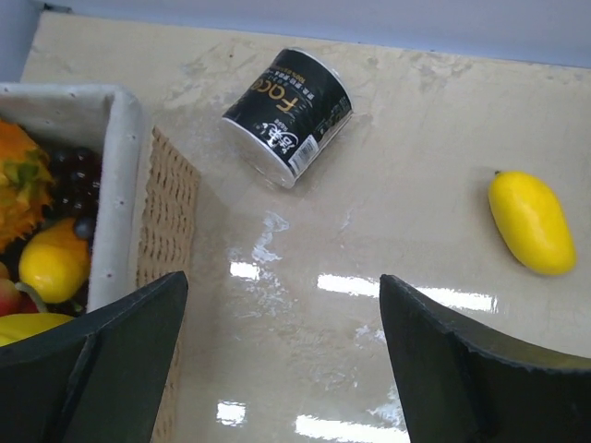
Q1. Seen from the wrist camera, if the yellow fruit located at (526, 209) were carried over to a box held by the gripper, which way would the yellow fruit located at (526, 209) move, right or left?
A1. Left

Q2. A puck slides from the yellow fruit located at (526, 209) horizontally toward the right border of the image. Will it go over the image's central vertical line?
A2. No

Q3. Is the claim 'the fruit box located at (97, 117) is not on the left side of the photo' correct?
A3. No

